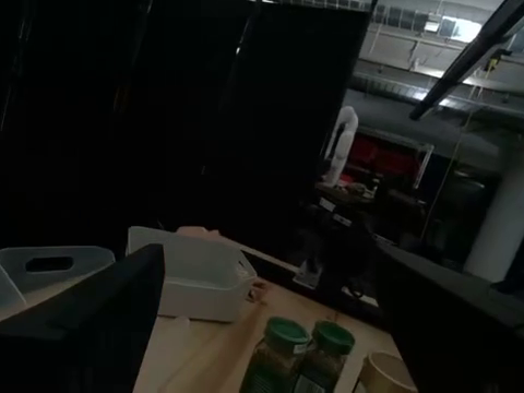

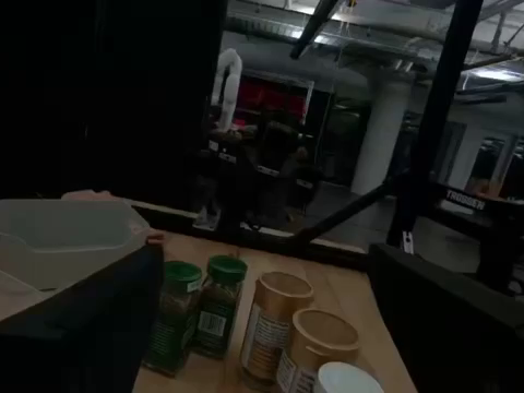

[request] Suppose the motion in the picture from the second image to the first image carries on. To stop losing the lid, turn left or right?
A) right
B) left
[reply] A) right
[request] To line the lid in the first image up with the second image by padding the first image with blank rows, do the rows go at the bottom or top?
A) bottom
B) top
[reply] A) bottom
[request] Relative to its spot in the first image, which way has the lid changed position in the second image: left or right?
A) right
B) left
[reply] B) left
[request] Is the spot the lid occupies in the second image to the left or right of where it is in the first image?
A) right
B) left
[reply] B) left
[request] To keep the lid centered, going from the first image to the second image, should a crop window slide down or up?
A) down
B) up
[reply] B) up
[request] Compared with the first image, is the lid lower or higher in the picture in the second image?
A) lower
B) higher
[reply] B) higher
